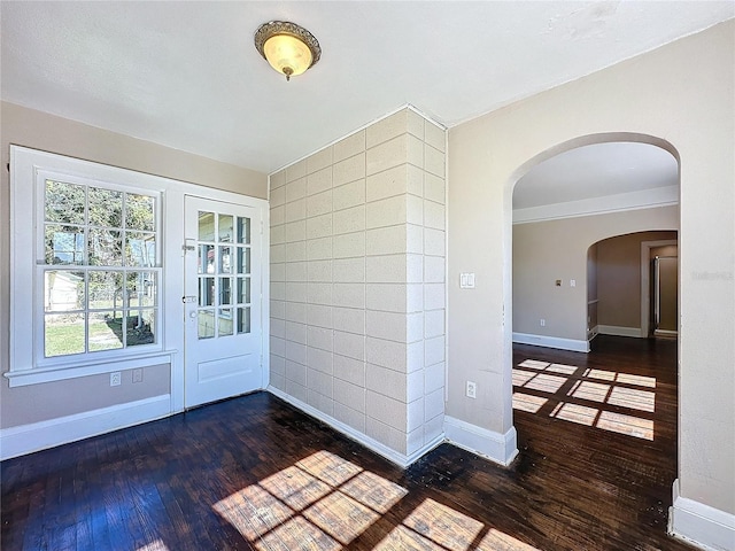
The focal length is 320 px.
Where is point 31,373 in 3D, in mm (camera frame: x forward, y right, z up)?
(2385, -2519, -736)

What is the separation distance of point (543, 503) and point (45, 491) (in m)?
2.99

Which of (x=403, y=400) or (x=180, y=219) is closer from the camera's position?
(x=403, y=400)

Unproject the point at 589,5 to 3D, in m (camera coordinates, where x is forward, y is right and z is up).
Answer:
(1.45, 1.02, 1.24)

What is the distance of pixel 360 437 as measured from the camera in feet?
8.36

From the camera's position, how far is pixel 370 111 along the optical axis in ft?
7.75

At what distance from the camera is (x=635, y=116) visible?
177 cm

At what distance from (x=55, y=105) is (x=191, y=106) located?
3.26 ft

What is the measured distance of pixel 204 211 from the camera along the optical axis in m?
3.28

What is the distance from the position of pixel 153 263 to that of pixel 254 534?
244 centimetres

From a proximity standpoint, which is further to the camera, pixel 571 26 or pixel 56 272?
pixel 56 272

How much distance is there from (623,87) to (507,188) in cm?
80

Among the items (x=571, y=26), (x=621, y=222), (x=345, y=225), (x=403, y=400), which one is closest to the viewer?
(x=571, y=26)

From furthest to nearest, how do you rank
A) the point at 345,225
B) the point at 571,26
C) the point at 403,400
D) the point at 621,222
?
1. the point at 621,222
2. the point at 345,225
3. the point at 403,400
4. the point at 571,26

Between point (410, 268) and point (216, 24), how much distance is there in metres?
1.73

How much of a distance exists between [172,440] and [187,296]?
1277mm

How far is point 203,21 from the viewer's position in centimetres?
155

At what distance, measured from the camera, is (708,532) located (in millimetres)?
1518

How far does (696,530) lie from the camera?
1543 millimetres

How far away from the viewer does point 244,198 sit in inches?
140

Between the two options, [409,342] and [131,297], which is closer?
[409,342]

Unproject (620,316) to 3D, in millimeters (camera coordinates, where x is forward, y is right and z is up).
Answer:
(7191, 5725, -922)

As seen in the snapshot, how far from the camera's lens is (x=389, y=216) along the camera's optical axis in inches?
93.0
